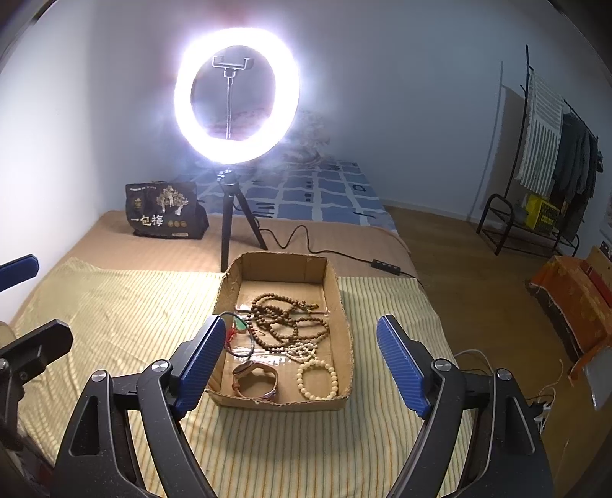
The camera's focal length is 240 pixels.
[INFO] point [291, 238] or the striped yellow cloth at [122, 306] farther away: Point [291, 238]
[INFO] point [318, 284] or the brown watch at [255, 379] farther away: Point [318, 284]
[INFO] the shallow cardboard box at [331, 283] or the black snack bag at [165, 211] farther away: The black snack bag
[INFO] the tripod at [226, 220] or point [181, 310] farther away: The tripod at [226, 220]
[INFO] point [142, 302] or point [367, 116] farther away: Point [367, 116]
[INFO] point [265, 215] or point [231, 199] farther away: Point [265, 215]
